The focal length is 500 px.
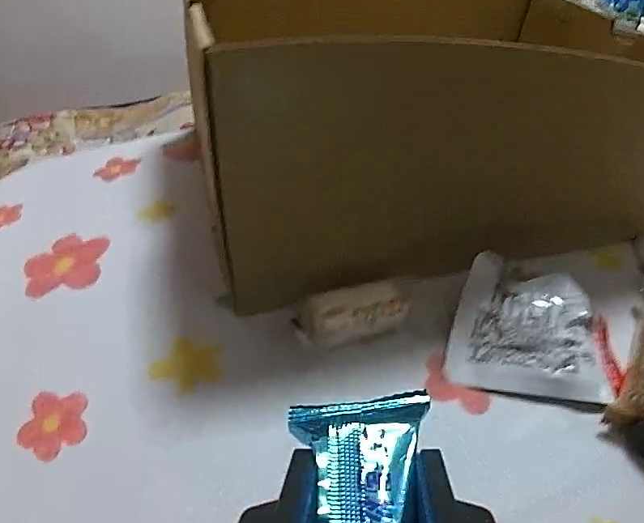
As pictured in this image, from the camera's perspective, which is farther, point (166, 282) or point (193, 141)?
point (193, 141)

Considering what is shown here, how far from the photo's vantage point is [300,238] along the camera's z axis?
206mm

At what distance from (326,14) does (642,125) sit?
253 mm

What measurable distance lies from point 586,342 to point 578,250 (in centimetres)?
9.5

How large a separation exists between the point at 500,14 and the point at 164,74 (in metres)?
1.807

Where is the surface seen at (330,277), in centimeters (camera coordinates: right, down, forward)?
(0.4, 0.7, 22.6)

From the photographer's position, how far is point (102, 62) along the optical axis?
5.855ft

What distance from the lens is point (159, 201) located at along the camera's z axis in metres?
0.307

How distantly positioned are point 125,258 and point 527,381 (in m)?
0.214

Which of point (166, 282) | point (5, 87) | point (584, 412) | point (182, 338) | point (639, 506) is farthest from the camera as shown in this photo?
point (5, 87)

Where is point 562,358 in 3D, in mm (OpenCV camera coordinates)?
(101, 39, 189)

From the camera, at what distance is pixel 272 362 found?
0.205 m

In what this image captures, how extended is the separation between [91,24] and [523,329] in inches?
80.29

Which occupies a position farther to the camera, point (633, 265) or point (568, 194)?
point (633, 265)

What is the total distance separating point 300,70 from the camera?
0.159 m

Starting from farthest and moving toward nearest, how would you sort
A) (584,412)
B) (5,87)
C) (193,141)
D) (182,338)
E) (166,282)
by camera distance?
(5,87) > (193,141) > (166,282) > (182,338) > (584,412)

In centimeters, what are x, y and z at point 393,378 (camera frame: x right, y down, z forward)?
(2.9, 4.8, 19.9)

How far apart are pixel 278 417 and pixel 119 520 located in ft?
0.239

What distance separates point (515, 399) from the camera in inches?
7.46

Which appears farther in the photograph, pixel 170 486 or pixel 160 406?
pixel 160 406

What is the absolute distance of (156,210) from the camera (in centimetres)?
30.0

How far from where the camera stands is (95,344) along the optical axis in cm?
21.3

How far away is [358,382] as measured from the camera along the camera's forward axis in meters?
0.197
